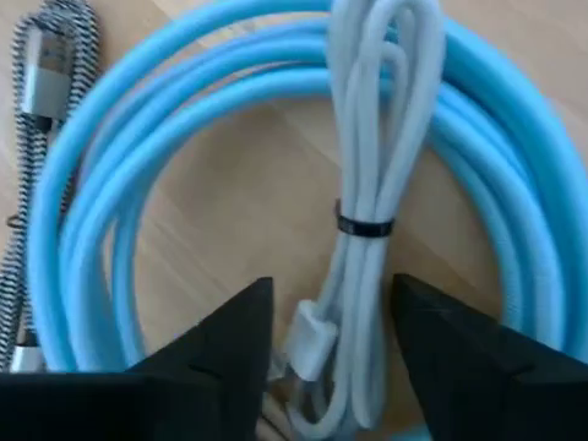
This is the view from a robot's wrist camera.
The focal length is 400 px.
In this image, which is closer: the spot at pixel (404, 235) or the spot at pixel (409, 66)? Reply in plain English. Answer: The nearer to the camera, of the spot at pixel (404, 235) and the spot at pixel (409, 66), is the spot at pixel (409, 66).
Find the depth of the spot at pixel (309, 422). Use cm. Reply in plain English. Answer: From the look of it, the spot at pixel (309, 422) is 11.0 cm from the camera.
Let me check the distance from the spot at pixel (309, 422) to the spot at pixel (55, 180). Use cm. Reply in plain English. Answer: The vector from the spot at pixel (309, 422) to the spot at pixel (55, 180) has a length of 9.5 cm.
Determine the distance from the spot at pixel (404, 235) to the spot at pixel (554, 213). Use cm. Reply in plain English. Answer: The spot at pixel (404, 235) and the spot at pixel (554, 213) sit about 3.6 cm from each other.
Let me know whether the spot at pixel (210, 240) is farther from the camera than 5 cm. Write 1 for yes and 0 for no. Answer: 1
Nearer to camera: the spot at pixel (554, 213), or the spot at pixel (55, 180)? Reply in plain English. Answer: Out of the spot at pixel (554, 213) and the spot at pixel (55, 180), closest to the camera is the spot at pixel (554, 213).
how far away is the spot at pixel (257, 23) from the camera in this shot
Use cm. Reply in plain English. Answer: Along the camera's viewing axis, the spot at pixel (257, 23) is 11.5 cm out.
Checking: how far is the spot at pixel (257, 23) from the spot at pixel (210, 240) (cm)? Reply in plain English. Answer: The actual distance between the spot at pixel (257, 23) and the spot at pixel (210, 240) is close to 6.8 cm.
